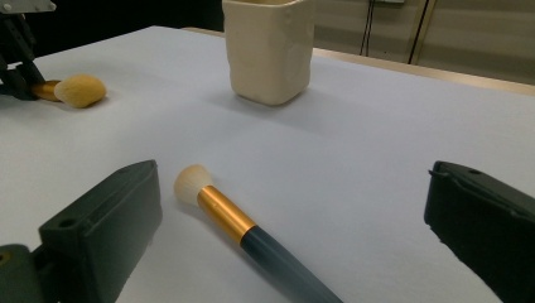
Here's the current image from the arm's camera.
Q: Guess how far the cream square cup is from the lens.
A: 25.9 centimeters
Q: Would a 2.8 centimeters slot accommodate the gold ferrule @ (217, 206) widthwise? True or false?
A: True
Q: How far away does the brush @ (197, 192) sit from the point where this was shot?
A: 18.9 centimeters
